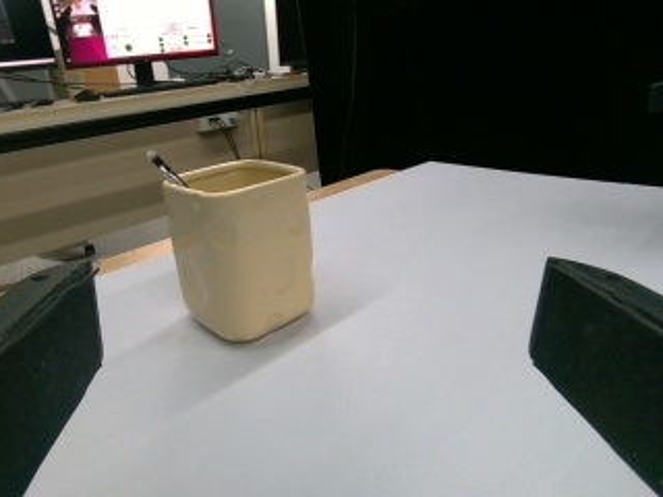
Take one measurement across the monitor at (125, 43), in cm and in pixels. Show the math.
Physical span: about 59.4 cm
Edges: (61, 43), (216, 43)
Apparent span = 216 - 61 = 155 px
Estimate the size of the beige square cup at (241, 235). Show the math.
Physical span: about 13.5 cm
Edges: (230, 162), (257, 336)
Apparent span = sqrt((257 - 230)^2 + (336 - 162)^2) = 176 px
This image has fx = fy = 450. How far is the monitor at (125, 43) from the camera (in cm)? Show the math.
Depth = focal length * physical span / apparent span = 450 * 59.4 / 155 = 172.5 cm
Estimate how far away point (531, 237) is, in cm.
42.8
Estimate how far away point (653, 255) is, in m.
0.368
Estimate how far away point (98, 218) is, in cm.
150.4
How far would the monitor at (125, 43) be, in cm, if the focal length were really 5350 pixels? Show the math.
Depth = focal length * physical span / apparent span = 5350 * 59.4 / 155 = 2050.3 cm
